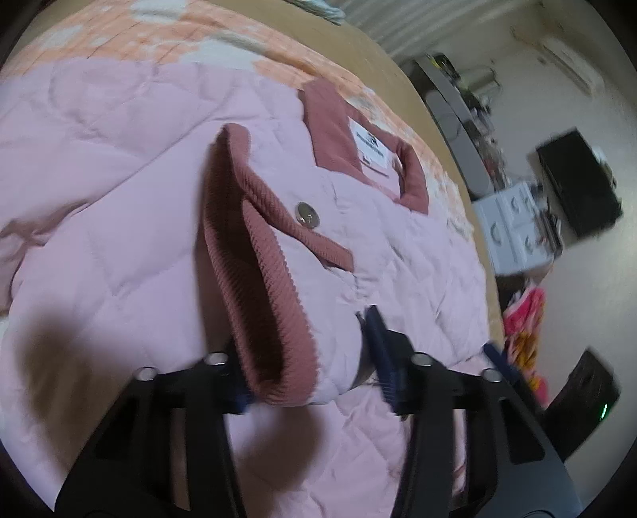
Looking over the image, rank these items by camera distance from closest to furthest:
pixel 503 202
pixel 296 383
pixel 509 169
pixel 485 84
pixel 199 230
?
pixel 296 383
pixel 199 230
pixel 503 202
pixel 509 169
pixel 485 84

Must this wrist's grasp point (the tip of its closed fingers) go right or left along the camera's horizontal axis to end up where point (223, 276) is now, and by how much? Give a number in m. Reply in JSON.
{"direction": "left", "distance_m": 0.038}

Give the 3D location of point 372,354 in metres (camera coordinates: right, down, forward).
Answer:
(0.022, 0.040, 0.092)

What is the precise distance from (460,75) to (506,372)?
10.253ft

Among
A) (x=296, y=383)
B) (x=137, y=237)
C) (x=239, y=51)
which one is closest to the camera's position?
(x=296, y=383)

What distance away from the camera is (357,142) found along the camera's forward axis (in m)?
0.289

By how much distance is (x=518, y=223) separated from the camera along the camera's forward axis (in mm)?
1147

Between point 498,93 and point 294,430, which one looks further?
point 498,93

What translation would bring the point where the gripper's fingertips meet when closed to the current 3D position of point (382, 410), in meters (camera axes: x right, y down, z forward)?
(0.050, 0.088, 0.030)

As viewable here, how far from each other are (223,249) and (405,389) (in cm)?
9.0

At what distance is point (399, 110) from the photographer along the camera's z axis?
593 millimetres

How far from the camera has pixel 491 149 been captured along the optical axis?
60.51 inches

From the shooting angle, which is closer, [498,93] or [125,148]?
[125,148]

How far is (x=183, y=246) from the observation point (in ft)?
0.353

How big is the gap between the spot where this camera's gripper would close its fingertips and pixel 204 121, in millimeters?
147

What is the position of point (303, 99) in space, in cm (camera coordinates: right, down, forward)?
(-1.6, -16.0, 21.9)

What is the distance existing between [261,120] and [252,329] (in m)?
0.167

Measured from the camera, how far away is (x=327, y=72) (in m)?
0.342

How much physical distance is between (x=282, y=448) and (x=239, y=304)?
87 mm

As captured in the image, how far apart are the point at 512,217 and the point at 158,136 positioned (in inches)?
67.42

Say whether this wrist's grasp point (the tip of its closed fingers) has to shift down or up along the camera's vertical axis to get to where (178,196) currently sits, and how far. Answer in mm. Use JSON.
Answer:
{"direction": "up", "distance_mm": 65}

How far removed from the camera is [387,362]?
0.257ft

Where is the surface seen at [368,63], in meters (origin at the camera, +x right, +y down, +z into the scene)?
(0.173, -0.650, 0.639)

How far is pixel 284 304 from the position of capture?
73mm

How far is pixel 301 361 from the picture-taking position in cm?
6.8

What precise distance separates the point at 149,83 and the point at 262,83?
118 mm

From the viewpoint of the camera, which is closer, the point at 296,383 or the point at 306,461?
the point at 296,383
